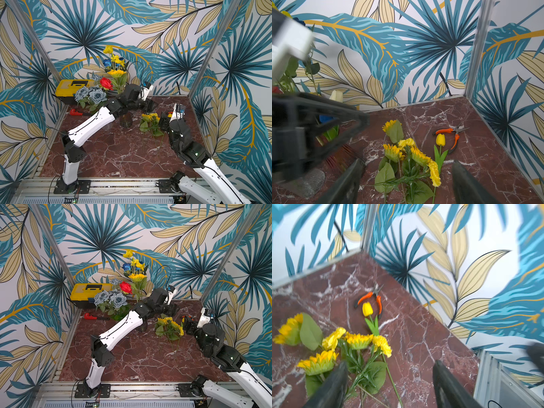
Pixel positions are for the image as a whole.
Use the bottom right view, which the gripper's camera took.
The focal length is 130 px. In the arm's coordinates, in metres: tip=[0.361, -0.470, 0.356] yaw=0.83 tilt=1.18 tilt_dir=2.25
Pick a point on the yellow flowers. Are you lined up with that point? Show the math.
Yellow flowers: at (359, 340)
Spot straight below the gripper: (346, 394)
Error right in the picture ≈ 0.008 m
Error up in the picture ≈ 0.114 m
Picture right, in the arm's axes = (cos(yaw), sin(yaw)) = (cos(0.83), sin(0.83)) = (0.675, 0.738)
Picture up, in the arm's axes = (-sin(yaw), cos(yaw)) = (-0.738, 0.675)
Move = error right · picture right + error up · picture up = 0.008 · (0.675, 0.738) + 0.114 · (-0.738, 0.675) = (-0.079, 0.083) m
Target = tip + move = (0.361, -0.470) + (-0.079, 0.083) = (0.282, -0.387) m
Distance to move = √((-0.079)² + 0.083²) = 0.115 m
Lined up (within 0.02 m)? 0.115 ≥ 0.02, so no
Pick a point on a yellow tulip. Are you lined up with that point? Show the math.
Yellow tulip: at (367, 309)
Spot straight below the gripper: (346, 394)
Error right in the picture ≈ 0.022 m
Error up in the picture ≈ 0.228 m
Picture right, in the arm's axes = (cos(yaw), sin(yaw)) = (cos(0.83), sin(0.83)) = (0.675, 0.738)
Picture up, in the arm's axes = (-sin(yaw), cos(yaw)) = (-0.738, 0.675)
Move = error right · picture right + error up · picture up = 0.022 · (0.675, 0.738) + 0.228 · (-0.738, 0.675) = (-0.153, 0.170) m
Target = tip + move = (0.361, -0.470) + (-0.153, 0.170) = (0.208, -0.300) m
Distance to move = √((-0.153)² + 0.170²) = 0.229 m
Lined up (within 0.02 m)? 0.229 ≥ 0.02, so no
